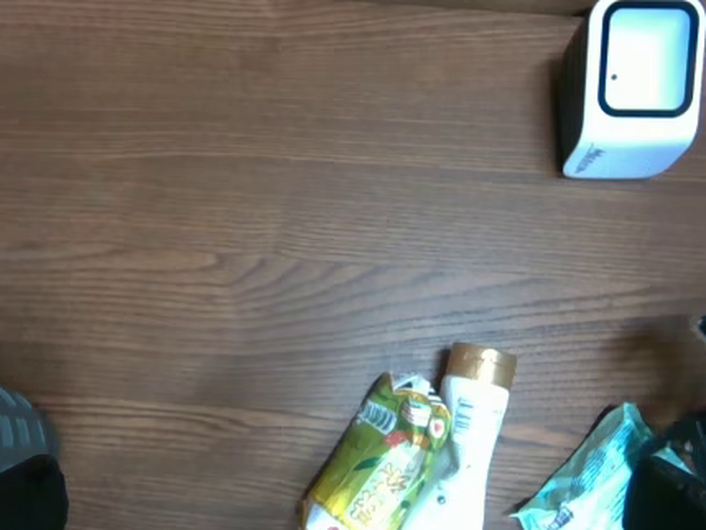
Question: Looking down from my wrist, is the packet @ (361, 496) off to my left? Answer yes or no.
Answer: No.

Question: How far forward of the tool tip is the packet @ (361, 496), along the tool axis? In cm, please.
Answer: 19.4 cm.

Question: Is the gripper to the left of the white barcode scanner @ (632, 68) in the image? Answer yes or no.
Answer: Yes.

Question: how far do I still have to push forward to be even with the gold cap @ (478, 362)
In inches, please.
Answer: 9.8 in.

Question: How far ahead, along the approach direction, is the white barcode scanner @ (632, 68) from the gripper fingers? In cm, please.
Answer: 36.4 cm.

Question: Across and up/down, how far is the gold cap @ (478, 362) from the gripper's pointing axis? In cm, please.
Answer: 9.9 cm to the right, 13.4 cm down.

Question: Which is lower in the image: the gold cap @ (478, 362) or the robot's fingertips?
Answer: The robot's fingertips.

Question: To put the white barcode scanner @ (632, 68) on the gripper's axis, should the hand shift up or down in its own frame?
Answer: Up.

